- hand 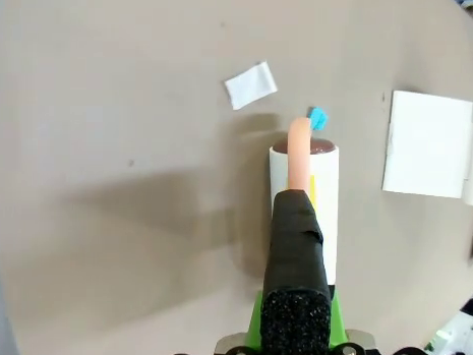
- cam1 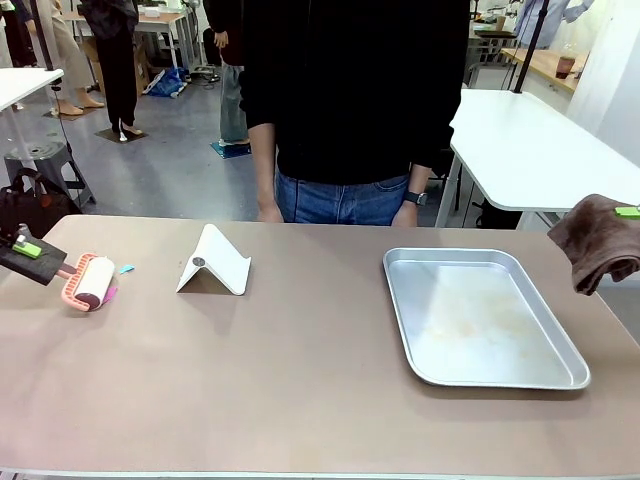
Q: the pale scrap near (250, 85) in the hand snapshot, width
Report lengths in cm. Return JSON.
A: {"value_cm": 2.1}
